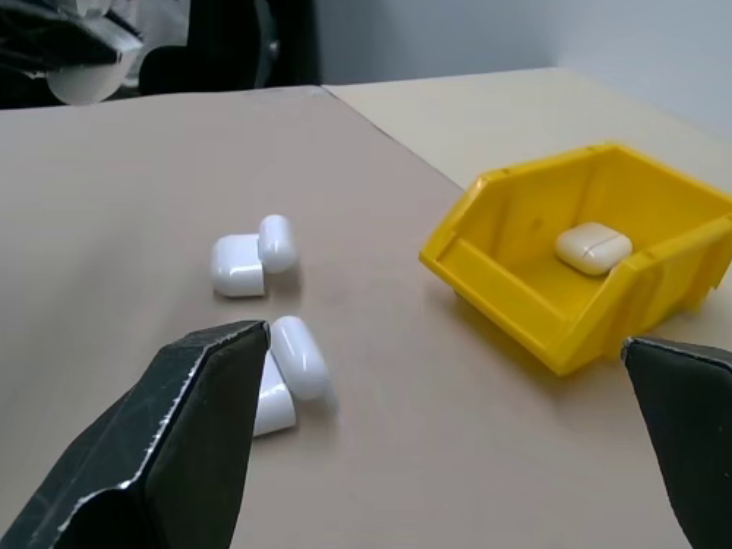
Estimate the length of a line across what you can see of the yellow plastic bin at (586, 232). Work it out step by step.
Physical size ~ 13.5 cm
Edges: (509, 169), (680, 309)
Size in the image = sqrt((680 - 509)**2 + (309 - 169)**2) = 221 px
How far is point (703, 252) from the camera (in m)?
0.33
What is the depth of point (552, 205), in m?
0.39
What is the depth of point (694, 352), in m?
0.08
